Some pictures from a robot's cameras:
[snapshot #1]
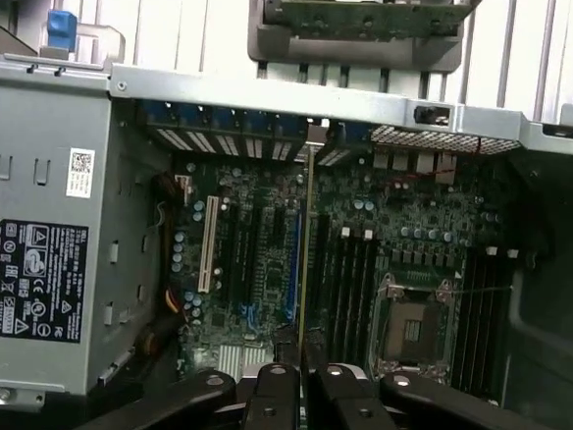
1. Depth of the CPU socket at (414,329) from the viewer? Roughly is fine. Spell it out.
Three hundred sixty-six millimetres.
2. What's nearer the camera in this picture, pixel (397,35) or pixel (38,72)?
Pixel (38,72).
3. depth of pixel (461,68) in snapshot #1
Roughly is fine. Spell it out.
Three hundred eighty-seven millimetres.
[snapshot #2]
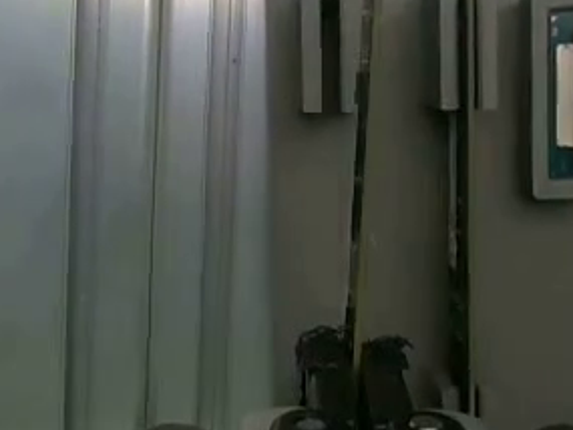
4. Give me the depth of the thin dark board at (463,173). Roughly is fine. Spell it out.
Two hundred nine millimetres.
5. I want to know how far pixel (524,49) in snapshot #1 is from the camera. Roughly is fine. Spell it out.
Three hundred ninety-one millimetres.
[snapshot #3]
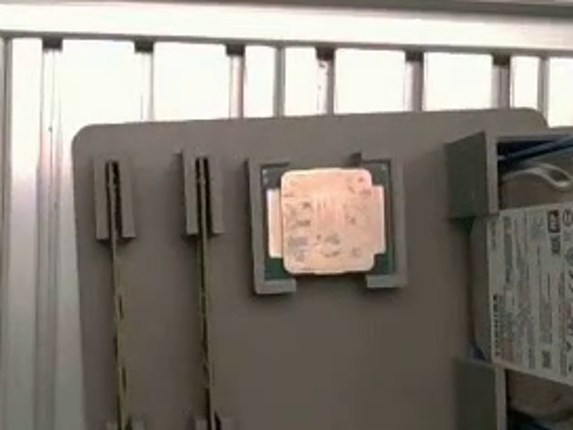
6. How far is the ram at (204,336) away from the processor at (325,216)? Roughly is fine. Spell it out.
Seventy millimetres.
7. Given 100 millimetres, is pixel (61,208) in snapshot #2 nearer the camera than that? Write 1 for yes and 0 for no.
0
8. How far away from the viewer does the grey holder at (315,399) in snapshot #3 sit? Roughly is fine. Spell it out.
Three hundred fifty-six millimetres.
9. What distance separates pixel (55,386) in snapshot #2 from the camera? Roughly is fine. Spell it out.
Two hundred forty-three millimetres.
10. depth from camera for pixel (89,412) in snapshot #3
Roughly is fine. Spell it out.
Three hundred thirty-eight millimetres.
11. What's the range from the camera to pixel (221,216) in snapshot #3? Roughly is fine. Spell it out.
Three hundred twenty-nine millimetres.
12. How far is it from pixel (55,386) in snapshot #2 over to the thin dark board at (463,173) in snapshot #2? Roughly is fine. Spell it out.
One hundred thirty-five millimetres.
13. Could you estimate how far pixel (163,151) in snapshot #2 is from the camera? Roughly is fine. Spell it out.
Two hundred thirty-four millimetres.
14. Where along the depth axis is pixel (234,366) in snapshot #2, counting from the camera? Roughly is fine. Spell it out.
Two hundred forty-two millimetres.
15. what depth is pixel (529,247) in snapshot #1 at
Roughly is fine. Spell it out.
Three hundred fifty-eight millimetres.
